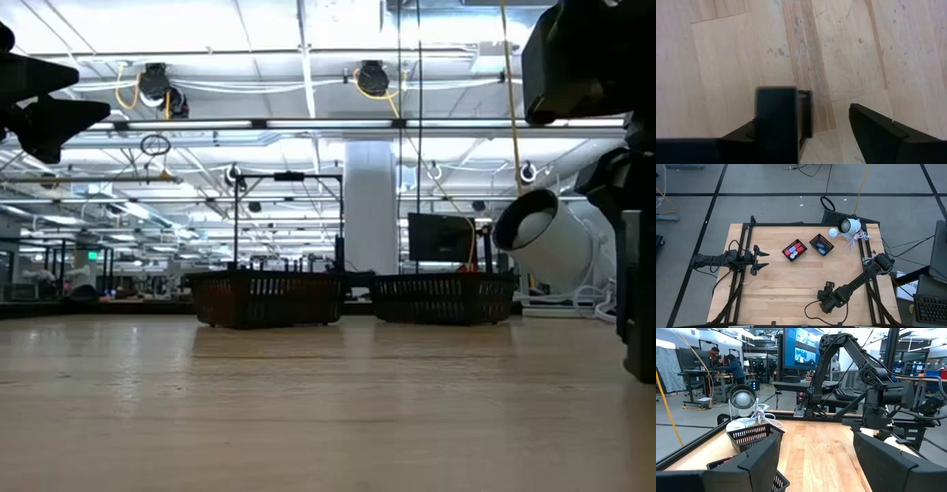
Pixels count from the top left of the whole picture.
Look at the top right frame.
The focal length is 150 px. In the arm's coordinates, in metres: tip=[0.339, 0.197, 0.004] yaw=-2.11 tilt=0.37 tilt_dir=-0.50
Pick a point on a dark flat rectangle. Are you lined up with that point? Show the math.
Dark flat rectangle: at (777, 119)
Spot straight below the gripper: (815, 106)
Gap right in the image ≈ -0.019 m
Gap up in the image ≈ 0.005 m (measured in the arm's xy plane; from this camera angle, the point appears below the landing spot)
Image right, in the arm's axes = (cos(yaw), sin(yaw)) = (cos(-2.11), sin(-2.11)) = (-0.513, -0.858)
Image up, in the arm's axes = (-sin(yaw), cos(yaw)) = (0.858, -0.513)
Move = gap right × image right + gap up × image up = -0.019 × (-0.513, -0.858) + 0.005 × (0.858, -0.513) = (0.014, 0.014) m
Goal = tip + move = (0.339, 0.197) + (0.014, 0.014) = (0.353, 0.211) m
Distance to move = √(0.014² + 0.014²) = 0.01980 m
Lined up (within 0.02 m)? 0.01980 < 0.02, so yes
